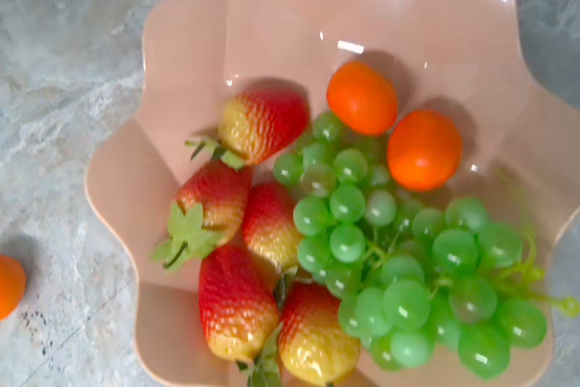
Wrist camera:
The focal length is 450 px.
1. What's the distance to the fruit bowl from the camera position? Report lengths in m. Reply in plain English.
Approximately 0.273 m.
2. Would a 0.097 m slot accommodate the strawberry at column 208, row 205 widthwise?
Yes.
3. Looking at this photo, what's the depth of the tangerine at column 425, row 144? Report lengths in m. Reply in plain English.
The depth is 0.237 m.
